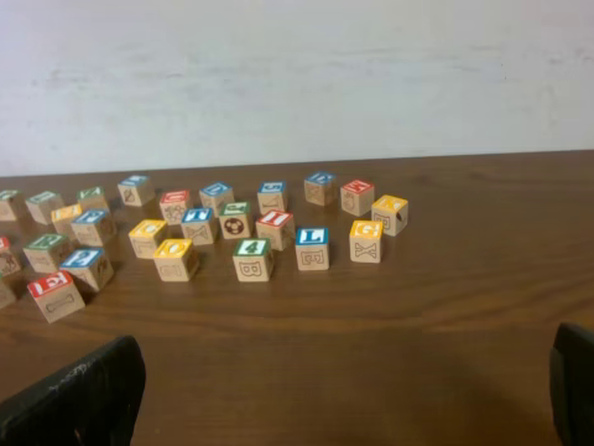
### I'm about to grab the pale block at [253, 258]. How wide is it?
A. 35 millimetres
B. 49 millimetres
A

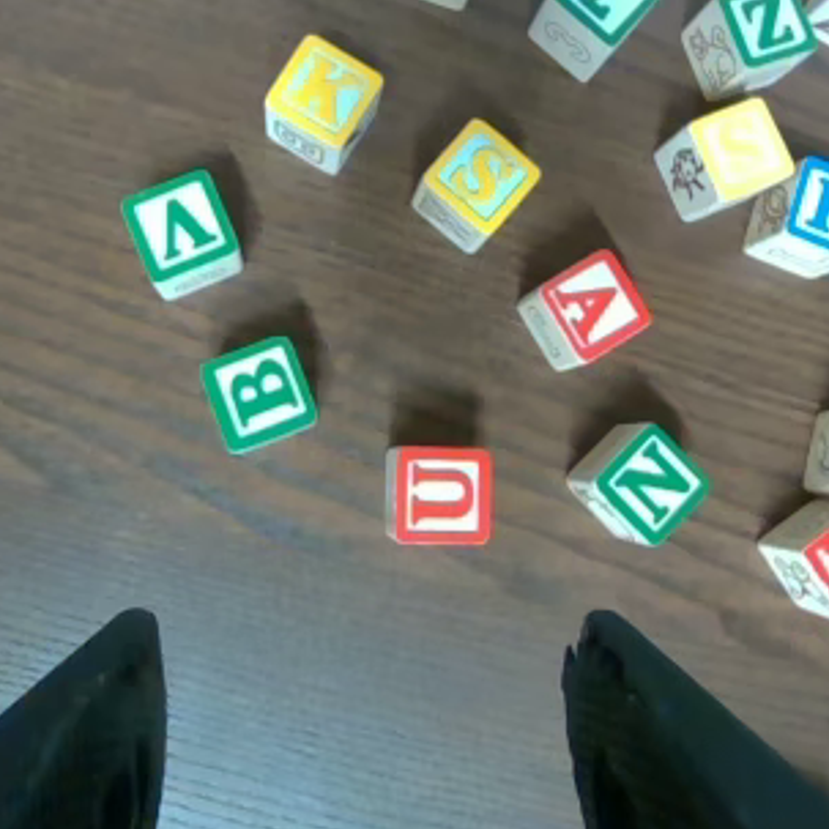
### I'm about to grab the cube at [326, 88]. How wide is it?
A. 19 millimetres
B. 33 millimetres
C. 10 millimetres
B

